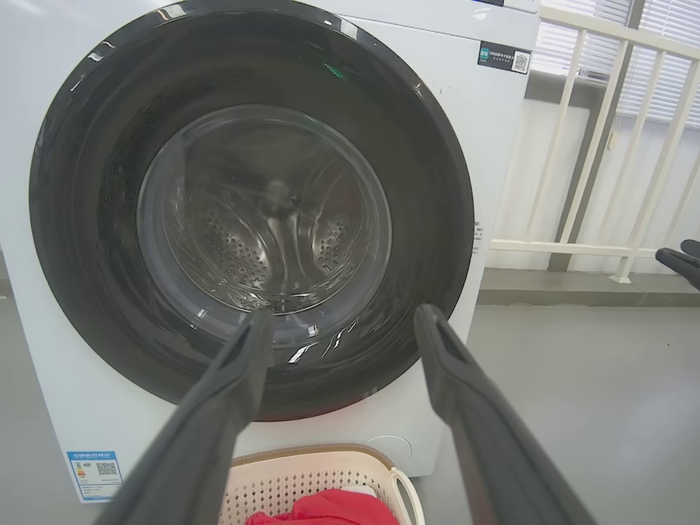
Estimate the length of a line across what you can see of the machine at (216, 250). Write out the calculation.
Real size ~ 60.0 cm
Edges: (4, 250), (485, 250)
Size in pixels = 485 - 4 = 481 px
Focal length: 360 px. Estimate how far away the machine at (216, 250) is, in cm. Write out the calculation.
Distance = focal length * real size / size in pixels = 360 * 60.0 / 481 = 44.9 cm
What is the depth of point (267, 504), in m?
0.554
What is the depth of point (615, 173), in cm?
167.8
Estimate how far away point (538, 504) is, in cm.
5.3
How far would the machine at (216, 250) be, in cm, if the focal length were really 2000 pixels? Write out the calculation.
Distance = focal length * real size / size in pixels = 2000 * 60.0 / 481 = 249.5 cm
